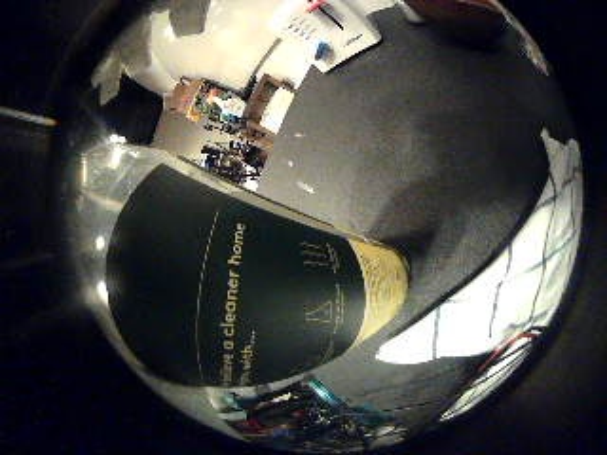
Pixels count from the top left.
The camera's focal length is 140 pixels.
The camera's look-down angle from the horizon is 38 deg.
